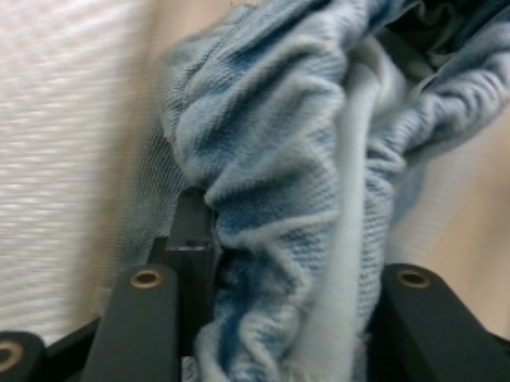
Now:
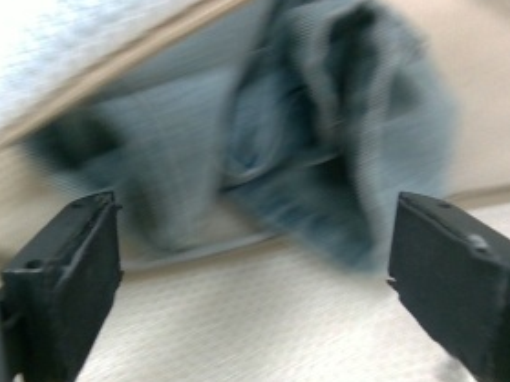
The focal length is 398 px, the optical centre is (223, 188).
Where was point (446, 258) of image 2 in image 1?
on the gripper
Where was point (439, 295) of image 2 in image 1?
on the gripper
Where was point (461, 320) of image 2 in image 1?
on the gripper
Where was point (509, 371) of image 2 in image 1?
on the gripper
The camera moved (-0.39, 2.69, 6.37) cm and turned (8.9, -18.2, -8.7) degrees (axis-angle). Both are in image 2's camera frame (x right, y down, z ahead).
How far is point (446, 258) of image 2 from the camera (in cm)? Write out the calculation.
In image 1: it moves with the camera, so can't triangulate
Depth by eye ≈ 7.3 cm
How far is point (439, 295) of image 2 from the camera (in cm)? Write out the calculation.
In image 1: it moves with the camera, so can't triangulate
Depth by eye ≈ 7.5 cm
